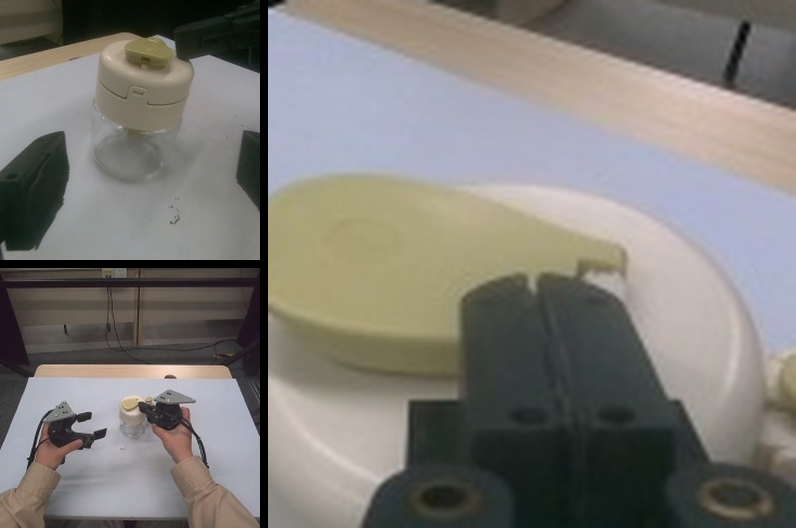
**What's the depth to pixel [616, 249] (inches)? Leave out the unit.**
4.7

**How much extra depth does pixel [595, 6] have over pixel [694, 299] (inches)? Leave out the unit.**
72.8

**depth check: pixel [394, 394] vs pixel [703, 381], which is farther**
pixel [703, 381]

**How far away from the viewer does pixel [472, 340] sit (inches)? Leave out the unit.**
3.5

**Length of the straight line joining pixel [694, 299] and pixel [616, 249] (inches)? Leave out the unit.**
0.8

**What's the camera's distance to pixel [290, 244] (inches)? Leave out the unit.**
4.1

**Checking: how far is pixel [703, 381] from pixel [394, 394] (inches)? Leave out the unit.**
1.7

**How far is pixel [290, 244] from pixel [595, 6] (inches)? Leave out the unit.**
77.3

